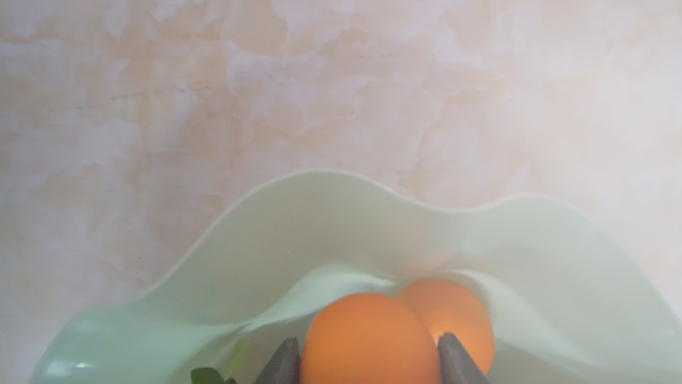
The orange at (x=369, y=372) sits 0.8 inches from the gripper's fingertips.
